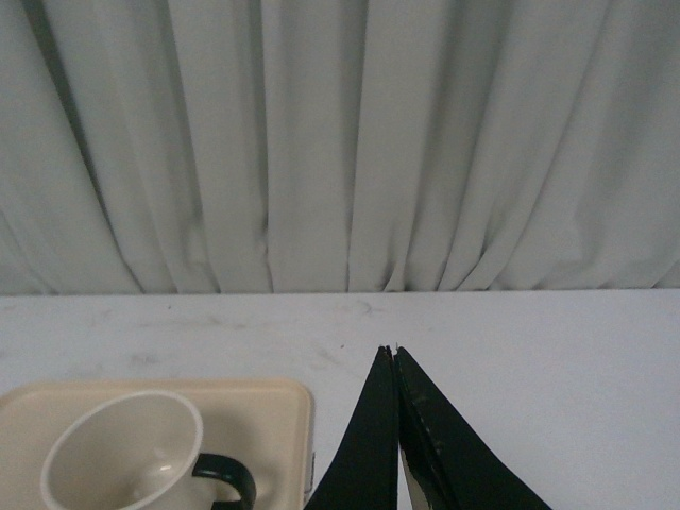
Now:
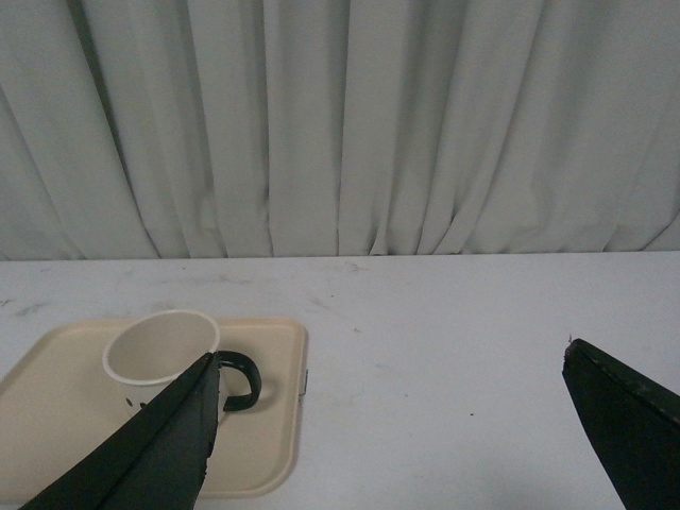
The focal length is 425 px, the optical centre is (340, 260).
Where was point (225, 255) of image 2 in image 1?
[218, 290]
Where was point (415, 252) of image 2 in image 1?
[437, 288]
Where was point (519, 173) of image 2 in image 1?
[563, 202]
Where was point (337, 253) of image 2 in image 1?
[347, 289]
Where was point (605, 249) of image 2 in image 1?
[655, 285]
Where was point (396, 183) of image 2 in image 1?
[419, 212]
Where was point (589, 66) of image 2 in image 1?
[658, 75]
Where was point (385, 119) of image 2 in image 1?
[408, 139]
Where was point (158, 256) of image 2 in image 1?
[141, 291]
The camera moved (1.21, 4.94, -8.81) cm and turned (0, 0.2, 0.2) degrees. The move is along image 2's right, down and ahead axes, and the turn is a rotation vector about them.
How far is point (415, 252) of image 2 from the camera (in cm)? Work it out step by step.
In image 1: (437, 288)
Lens distortion: small
With the camera's turn undone = (437, 288) rotated by (0, -0.2, -0.2) degrees = (436, 288)
Shift in y = 288 - 252 = 36 px
Pixels from centre = 288 - 260 = 28 px
Depth = (focal length * move down - pixels from centre * move ahead) / shift = (425 * 4.94 - 28 * (-8.81)) / 36 = (2099.5 - (-246.68)) / 36 = 2346.18 / 36 = 65.2 cm
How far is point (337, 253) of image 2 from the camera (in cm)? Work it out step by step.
In image 1: (347, 289)
Lens distortion: small
With the camera's turn undone = (347, 289) rotated by (0, -0.2, -0.2) degrees = (346, 289)
Shift in y = 289 - 253 = 36 px
Pixels from centre = 289 - 260 = 29 px
Depth = (focal length * move down - pixels from centre * move ahead) / shift = (425 * 4.94 - 29 * (-8.81)) / 36 = (2099.5 - (-255.49)) / 36 = 2354.99 / 36 = 65.4 cm
